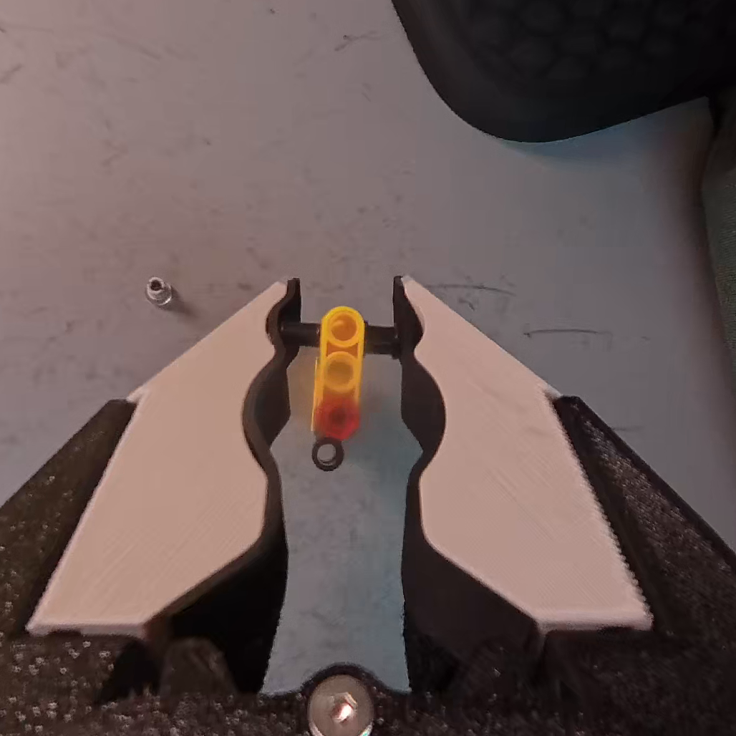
Q1. Depth estimate for point 719,391, please. [centimetres] Tell me briefly.
A1. Around 23.4 cm.

Q2. Work out how far point 360,633 is from the camera's viewpoint. [centimetres] Tell me briefly.
A2. Roughly 18.7 cm from the viewpoint.

Q3. Need to know if point 202,590 is further from the camera than point 329,28. (Y/N)
A3. N

